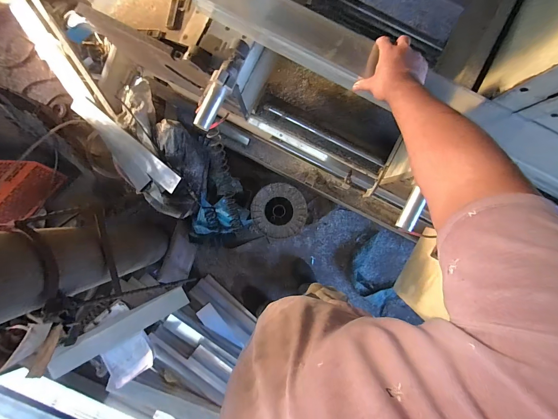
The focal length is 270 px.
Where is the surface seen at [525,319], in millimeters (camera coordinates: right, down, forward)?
(163, 73, 182)

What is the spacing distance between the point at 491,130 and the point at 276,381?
2.251ft

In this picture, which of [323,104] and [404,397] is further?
[323,104]

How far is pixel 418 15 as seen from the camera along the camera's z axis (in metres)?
1.383

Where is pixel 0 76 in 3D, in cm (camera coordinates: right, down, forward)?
(-138.5, -66.1, 136.6)

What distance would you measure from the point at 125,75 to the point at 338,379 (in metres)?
1.568

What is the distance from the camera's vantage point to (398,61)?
0.498m

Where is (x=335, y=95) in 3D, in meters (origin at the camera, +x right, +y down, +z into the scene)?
(0.214, -0.436, 1.047)

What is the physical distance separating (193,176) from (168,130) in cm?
20.8

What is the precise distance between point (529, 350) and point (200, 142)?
131.3 centimetres

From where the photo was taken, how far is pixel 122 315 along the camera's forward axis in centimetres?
121.0

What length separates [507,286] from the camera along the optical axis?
210mm

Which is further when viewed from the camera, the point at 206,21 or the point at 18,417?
the point at 18,417

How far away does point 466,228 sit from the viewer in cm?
28.1

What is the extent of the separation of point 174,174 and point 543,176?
1137mm

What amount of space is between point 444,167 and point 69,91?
5.036 ft

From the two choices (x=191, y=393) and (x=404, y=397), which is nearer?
(x=404, y=397)

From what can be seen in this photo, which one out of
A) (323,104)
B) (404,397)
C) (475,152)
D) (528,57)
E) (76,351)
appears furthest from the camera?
(76,351)

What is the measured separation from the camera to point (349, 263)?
1427 mm

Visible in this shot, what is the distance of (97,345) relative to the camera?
47.14 inches

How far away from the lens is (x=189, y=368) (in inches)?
47.44

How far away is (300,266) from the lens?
1434 mm

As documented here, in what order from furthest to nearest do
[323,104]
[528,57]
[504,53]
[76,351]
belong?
1. [76,351]
2. [323,104]
3. [504,53]
4. [528,57]
